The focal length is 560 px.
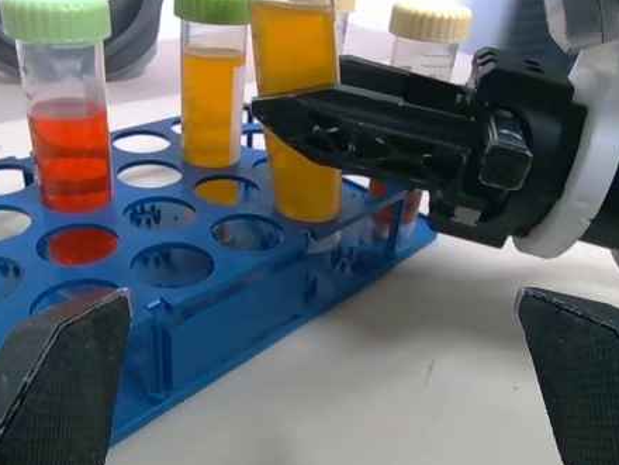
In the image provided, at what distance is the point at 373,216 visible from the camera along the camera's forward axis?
10.20 inches

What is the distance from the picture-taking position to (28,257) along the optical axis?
184 mm

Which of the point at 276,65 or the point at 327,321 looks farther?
the point at 327,321

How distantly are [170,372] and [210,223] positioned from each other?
0.06 m

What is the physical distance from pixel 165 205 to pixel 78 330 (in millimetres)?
160

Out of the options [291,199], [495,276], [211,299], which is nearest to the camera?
[211,299]

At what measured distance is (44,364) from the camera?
6.5 cm

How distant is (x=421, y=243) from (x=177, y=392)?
0.530 ft

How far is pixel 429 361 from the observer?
22.4cm

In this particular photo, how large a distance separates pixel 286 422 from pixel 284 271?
0.06 metres

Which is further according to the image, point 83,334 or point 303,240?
point 303,240

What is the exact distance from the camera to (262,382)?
0.20 meters

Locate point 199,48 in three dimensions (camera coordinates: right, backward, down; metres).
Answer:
(-0.046, -0.234, -0.077)

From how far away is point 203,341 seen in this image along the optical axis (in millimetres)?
191

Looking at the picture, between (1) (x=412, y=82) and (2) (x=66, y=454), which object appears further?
(1) (x=412, y=82)

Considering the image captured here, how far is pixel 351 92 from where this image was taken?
19.2 centimetres

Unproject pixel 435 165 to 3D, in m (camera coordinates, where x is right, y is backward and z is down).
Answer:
(0.041, -0.187, -0.022)

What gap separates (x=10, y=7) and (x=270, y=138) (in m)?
0.10

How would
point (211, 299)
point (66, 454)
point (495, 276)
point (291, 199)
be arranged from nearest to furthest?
point (66, 454)
point (211, 299)
point (291, 199)
point (495, 276)

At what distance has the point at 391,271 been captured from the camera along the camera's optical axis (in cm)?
28.2

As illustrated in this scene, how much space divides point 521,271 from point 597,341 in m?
0.22

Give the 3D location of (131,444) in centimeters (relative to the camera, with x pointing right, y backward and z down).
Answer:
(-5.7, -17.3, 6.8)

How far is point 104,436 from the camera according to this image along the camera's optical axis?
0.08 meters
